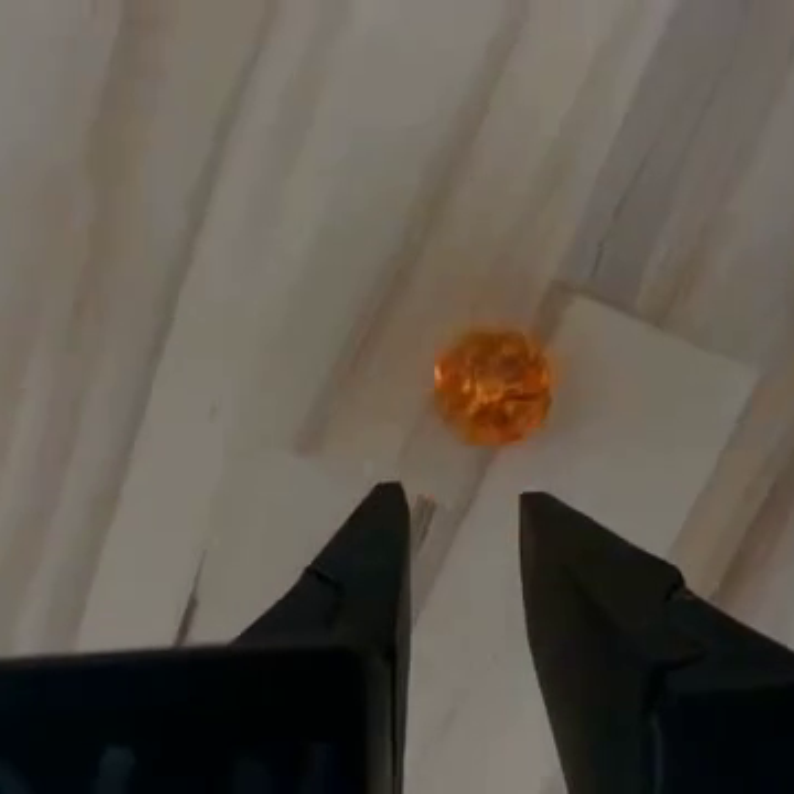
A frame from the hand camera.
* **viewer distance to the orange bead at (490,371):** 13.5 cm
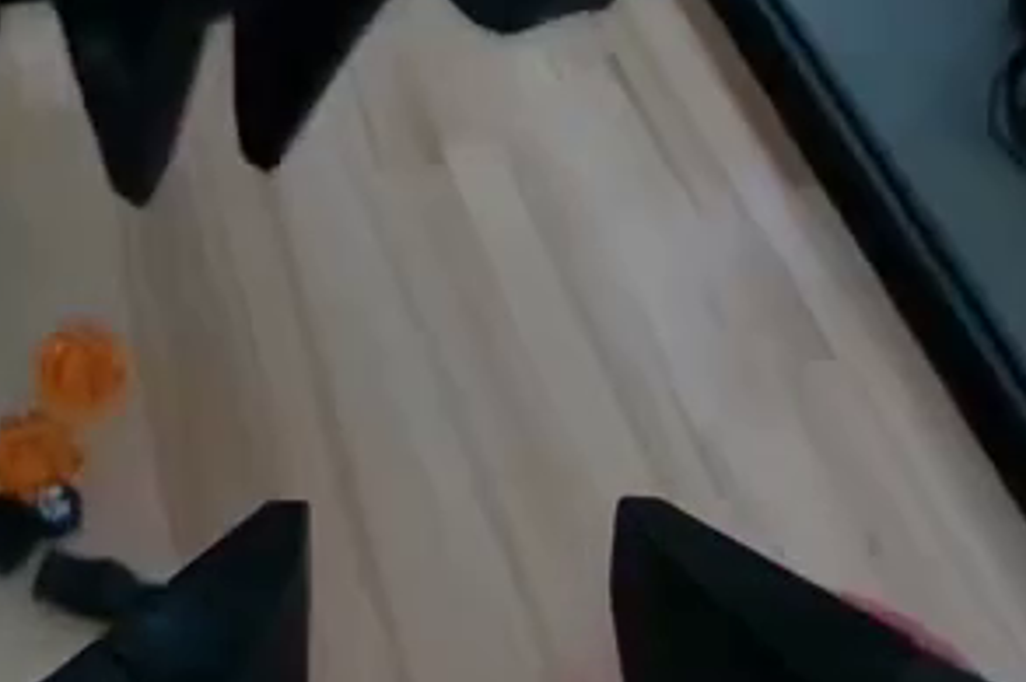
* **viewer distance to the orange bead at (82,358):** 30.4 cm
